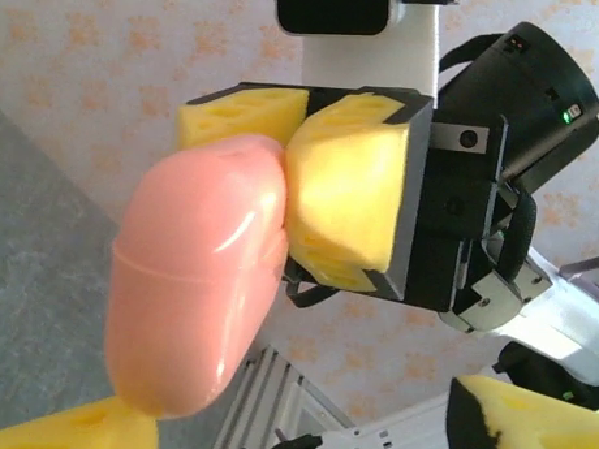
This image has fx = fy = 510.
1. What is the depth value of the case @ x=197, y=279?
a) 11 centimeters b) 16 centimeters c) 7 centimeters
c
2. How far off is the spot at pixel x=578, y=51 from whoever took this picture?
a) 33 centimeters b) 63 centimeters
b
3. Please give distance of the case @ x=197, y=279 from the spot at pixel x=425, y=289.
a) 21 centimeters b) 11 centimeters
b
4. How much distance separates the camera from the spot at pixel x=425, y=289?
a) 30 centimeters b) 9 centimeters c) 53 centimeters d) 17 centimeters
d
